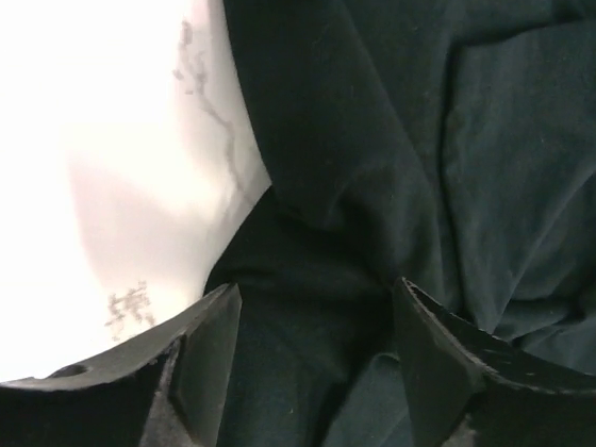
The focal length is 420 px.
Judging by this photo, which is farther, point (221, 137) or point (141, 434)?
point (221, 137)

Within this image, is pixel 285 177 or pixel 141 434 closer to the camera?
pixel 141 434

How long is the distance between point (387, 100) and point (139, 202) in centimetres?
9.3

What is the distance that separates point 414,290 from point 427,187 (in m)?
0.059

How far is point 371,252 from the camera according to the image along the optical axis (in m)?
0.161

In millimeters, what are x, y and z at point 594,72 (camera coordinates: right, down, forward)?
(144, -73, 196)

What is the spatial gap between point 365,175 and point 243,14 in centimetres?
6.5

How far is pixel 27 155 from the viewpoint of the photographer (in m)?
0.117

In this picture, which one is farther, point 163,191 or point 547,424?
point 163,191

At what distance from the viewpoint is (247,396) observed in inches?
6.43

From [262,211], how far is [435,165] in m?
0.079

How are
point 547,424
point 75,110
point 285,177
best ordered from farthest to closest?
point 285,177, point 75,110, point 547,424

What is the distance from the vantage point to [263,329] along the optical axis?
0.526 feet

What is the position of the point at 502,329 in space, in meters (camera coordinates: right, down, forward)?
(0.110, 0.057, 0.216)

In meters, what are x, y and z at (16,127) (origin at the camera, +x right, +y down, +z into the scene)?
(-0.075, -0.026, 0.114)

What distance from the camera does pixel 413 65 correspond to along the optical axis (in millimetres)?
159

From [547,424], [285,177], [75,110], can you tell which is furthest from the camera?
[285,177]

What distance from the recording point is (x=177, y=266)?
0.141 meters

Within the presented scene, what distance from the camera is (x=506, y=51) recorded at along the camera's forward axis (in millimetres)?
174

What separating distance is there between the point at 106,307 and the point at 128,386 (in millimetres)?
82

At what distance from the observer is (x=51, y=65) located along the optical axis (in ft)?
0.374

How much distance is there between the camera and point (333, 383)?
17.8 cm
